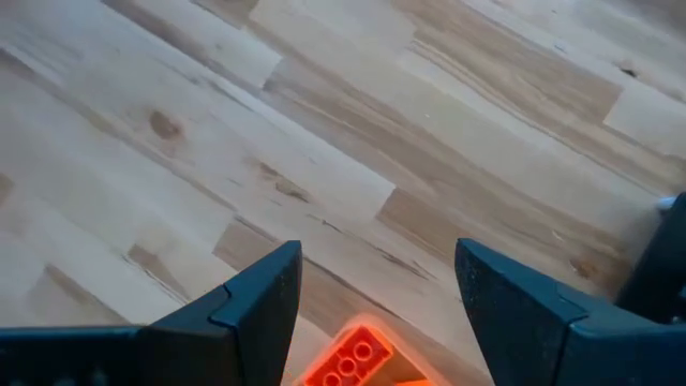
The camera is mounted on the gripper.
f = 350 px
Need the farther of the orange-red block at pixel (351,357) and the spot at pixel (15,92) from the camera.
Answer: the spot at pixel (15,92)
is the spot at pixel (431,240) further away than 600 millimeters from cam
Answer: nope
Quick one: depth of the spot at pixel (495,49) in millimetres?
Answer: 290 millimeters
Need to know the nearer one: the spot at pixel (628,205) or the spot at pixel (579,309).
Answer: the spot at pixel (579,309)
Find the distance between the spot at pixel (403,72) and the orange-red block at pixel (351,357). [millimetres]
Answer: 228 millimeters
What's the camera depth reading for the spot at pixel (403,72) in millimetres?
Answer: 294 millimeters
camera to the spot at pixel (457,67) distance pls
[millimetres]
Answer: 291 millimeters
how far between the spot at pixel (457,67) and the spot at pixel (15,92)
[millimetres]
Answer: 401 millimeters
